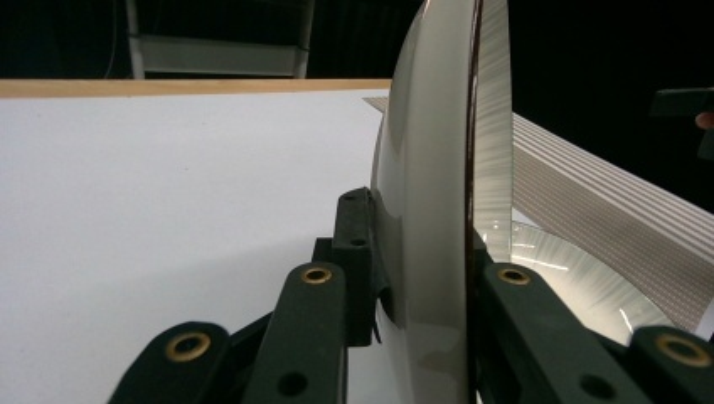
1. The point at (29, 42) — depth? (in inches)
48.9 in.
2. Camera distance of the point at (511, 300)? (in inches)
2.5 in.
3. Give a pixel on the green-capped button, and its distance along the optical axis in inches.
This photo doesn't show any green-capped button.
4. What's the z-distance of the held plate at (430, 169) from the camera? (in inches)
2.8 in.
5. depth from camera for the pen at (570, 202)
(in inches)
I'd need a view that shows the pen, and this one doesn't.
